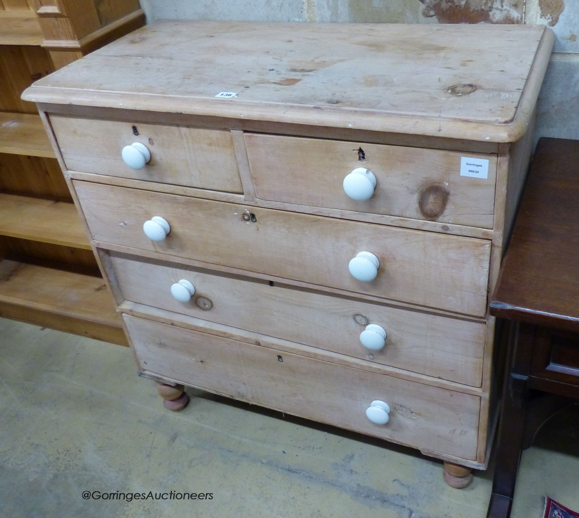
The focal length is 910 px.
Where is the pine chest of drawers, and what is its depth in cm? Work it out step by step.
Position in the image: (307, 211)
Endpoints: (40, 81), (486, 300)
Span in pixels = sqrt((486 - 40)^2 + (300 - 81)^2) = 497 px
Actual span: about 101.7 cm
Depth = focal length * actual span / span in pixels = 910 * 101.7 / 497 = 186.2 cm
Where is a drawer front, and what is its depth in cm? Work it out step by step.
Position in the image: (297, 244)
Endpoints: (82, 207), (485, 279)
Span in pixels = sqrt((485 - 82)^2 + (279 - 207)^2) = 409 px
Actual span: about 83.4 cm
Depth = focal length * actual span / span in pixels = 910 * 83.4 / 409 = 185.6 cm
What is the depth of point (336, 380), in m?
2.091
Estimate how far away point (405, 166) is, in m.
1.651
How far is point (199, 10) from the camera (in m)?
2.236
